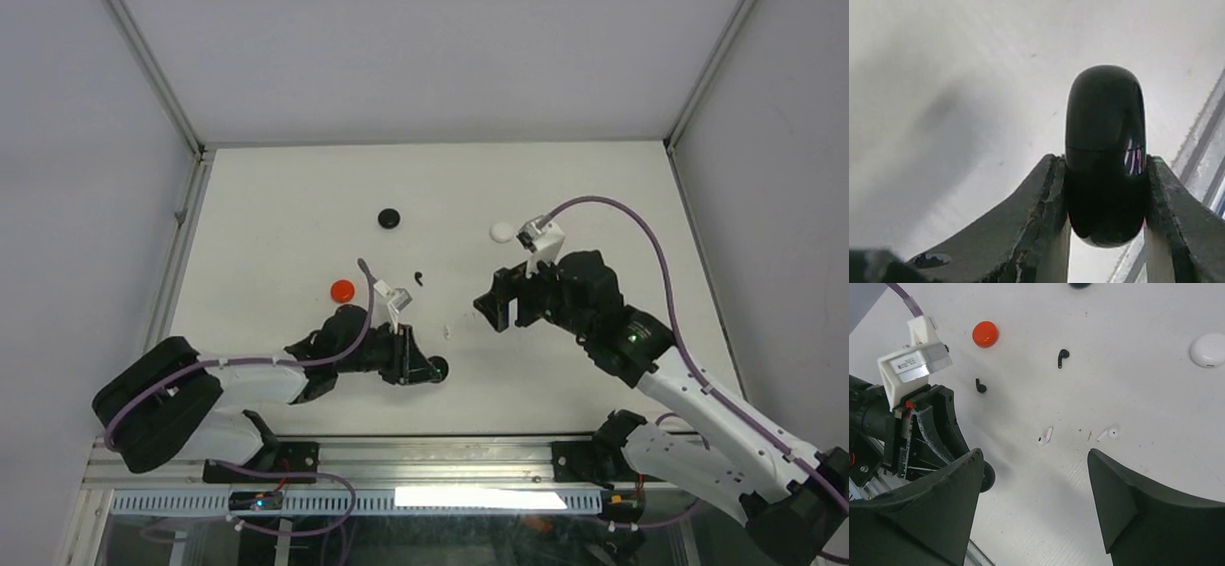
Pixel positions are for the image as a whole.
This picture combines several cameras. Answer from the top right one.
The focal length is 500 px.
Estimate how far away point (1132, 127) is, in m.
0.123
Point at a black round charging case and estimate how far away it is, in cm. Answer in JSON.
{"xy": [1107, 156], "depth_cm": 11.7}
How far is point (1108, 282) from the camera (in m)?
0.231
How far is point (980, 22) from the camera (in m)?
0.177
